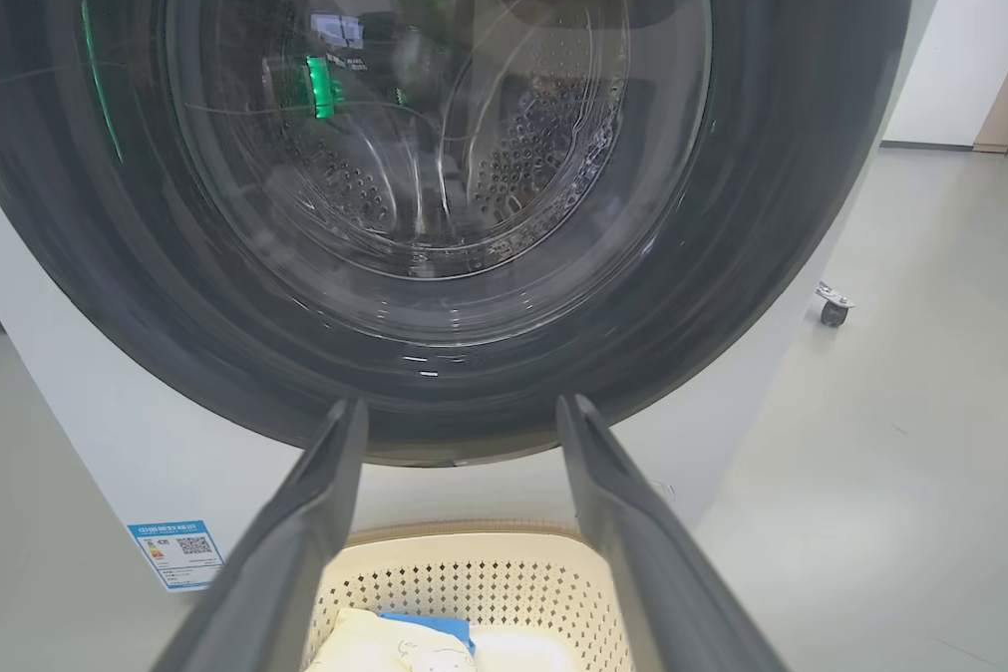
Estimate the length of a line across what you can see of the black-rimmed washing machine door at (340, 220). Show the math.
Physical size ≈ 47.6 cm
Edge pixels: (10, 220), (831, 220)
Apparent size = 831 - 10 = 821 px
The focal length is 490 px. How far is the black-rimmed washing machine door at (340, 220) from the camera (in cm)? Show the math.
Distance from the camera = focal length · physical size / apparent size = 490 · 47.6 / 821 = 28.4 cm
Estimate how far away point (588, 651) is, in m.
0.45
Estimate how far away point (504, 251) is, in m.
0.37
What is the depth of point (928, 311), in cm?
112.5
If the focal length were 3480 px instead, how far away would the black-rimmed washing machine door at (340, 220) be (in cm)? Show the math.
Distance from the camera = focal length · physical size / apparent size = 3480 · 47.6 / 821 = 201.8 cm
